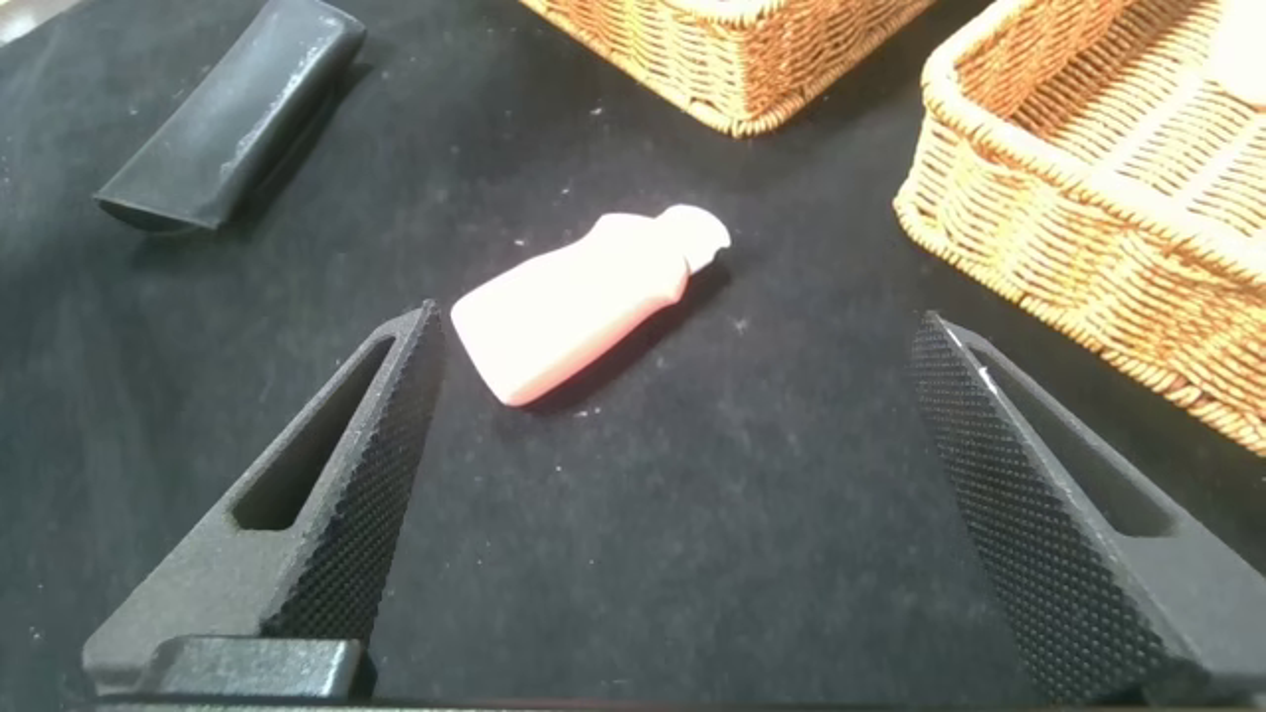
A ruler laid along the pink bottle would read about 11.7 centimetres.
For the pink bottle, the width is 4.5 centimetres.
